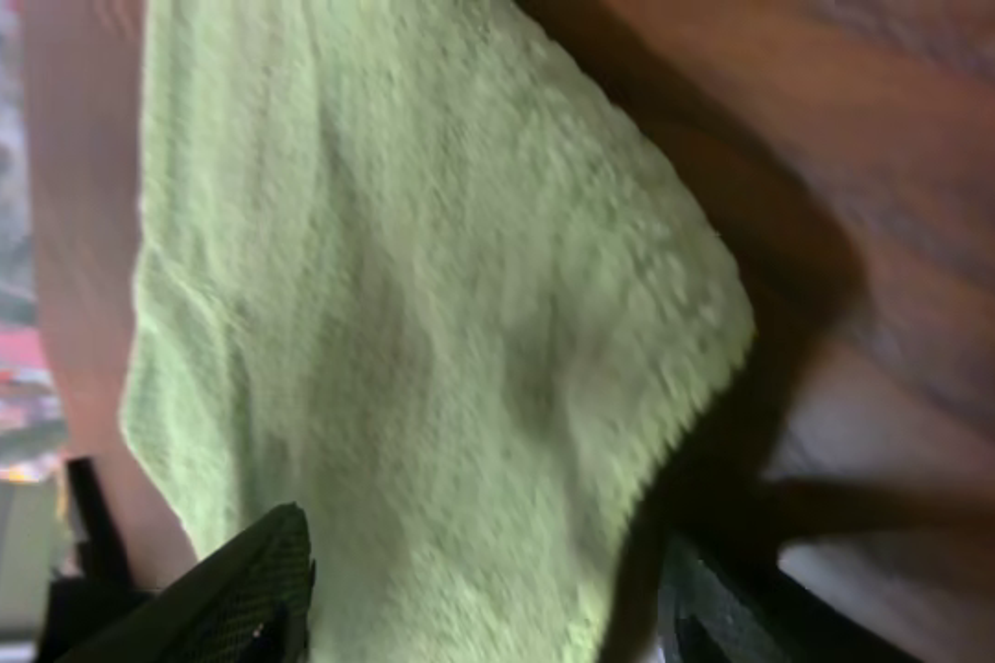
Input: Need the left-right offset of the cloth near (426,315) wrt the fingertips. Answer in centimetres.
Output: Left 1.1 centimetres.
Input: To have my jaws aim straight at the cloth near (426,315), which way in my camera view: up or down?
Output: Up.
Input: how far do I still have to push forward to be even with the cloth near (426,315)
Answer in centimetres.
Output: Roughly 4.9 centimetres.
